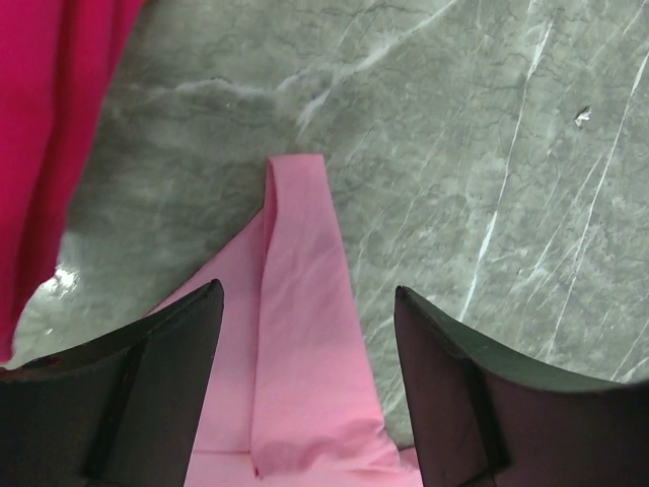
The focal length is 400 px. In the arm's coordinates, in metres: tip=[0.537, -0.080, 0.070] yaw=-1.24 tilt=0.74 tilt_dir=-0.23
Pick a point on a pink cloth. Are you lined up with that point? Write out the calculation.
Pink cloth: pixel (291, 418)
Spot straight below the gripper: (266, 257)
Error right in the picture ~ 0.015 m
Error up in the picture ~ -0.102 m
Picture right, in the arm's axes = (cos(yaw), sin(yaw)) = (cos(-1.24), sin(-1.24)) = (0.325, -0.946)
Picture up, in the arm's axes = (-sin(yaw), cos(yaw)) = (0.946, 0.325)
Move = error right * picture right + error up * picture up = 0.015 * (0.325, -0.946) + (-0.102) * (0.946, 0.325) = (-0.092, -0.047) m
Target = tip + move = (0.537, -0.080) + (-0.092, -0.047) = (0.445, -0.127) m
Length of the move = sqrt((-0.092)**2 + (-0.047)**2) = 0.103 m
Lined up (within 0.02 m)? 0.103 >= 0.02, so no
